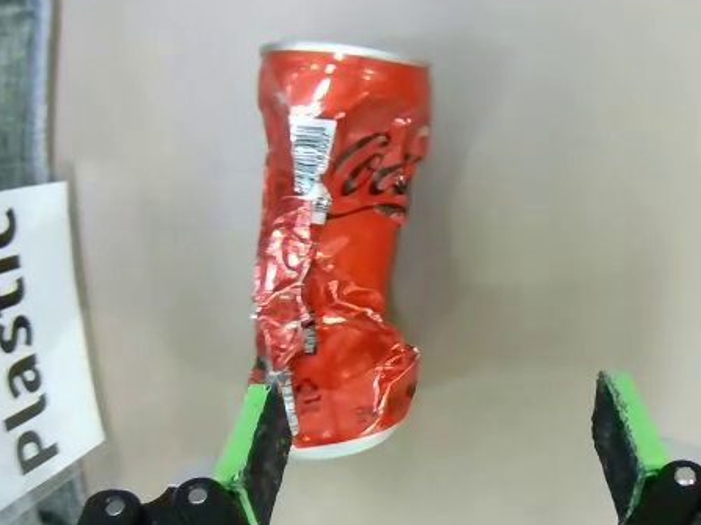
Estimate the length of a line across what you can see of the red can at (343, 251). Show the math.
Real size: about 4.1 cm
Opposite edges: (258, 250), (395, 253)
Apparent size = sqrt((395 - 258)^2 + (253 - 250)^2) = 137 px
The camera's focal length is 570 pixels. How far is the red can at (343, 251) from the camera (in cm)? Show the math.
Distance = focal length * real size / apparent size = 570 * 4.1 / 137 = 17.1 cm
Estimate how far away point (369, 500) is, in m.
0.22
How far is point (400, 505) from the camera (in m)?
0.22
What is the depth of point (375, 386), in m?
0.16
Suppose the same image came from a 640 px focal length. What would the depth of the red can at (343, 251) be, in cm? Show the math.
Distance = focal length * real size / apparent size = 640 * 4.1 / 137 = 19.2 cm
